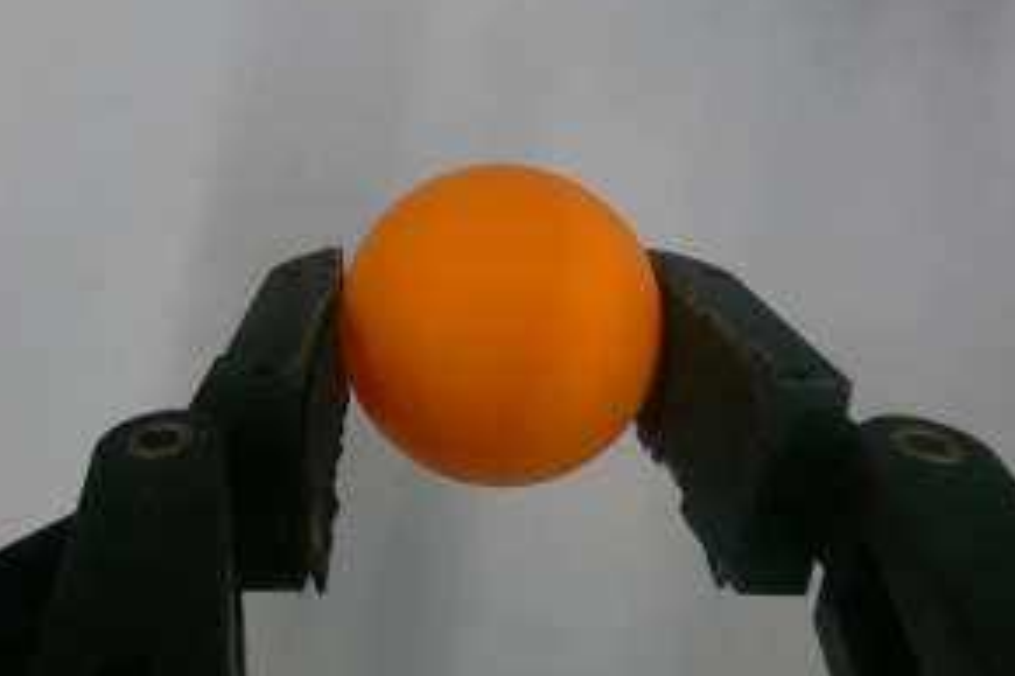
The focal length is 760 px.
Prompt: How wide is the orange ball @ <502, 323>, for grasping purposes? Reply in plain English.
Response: About 1.3 inches.

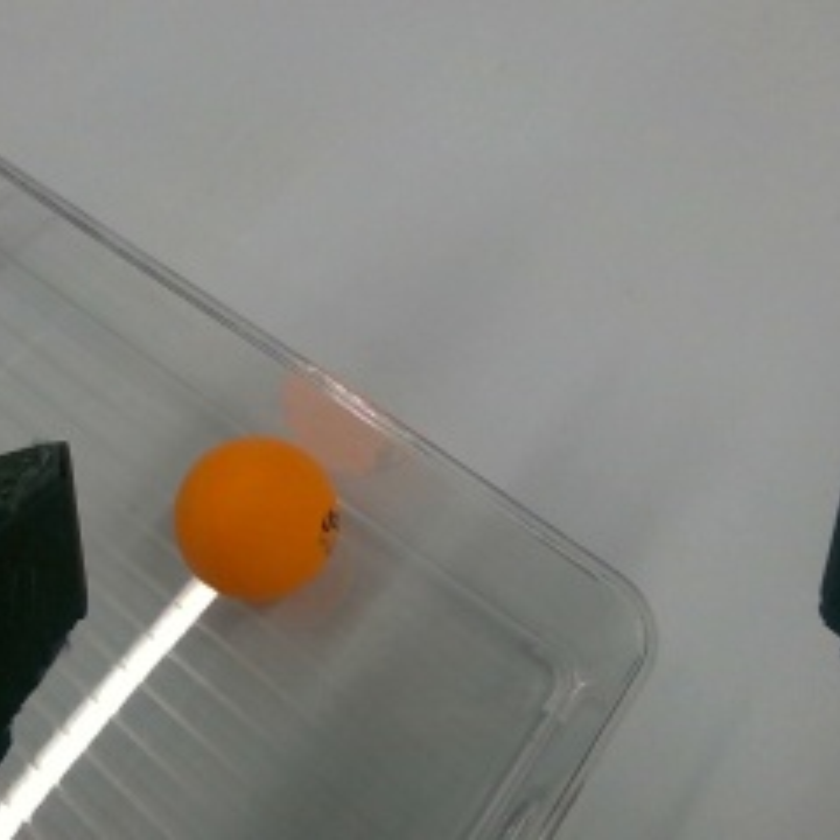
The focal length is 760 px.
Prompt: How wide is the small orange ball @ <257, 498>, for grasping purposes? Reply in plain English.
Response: About 1.5 inches.

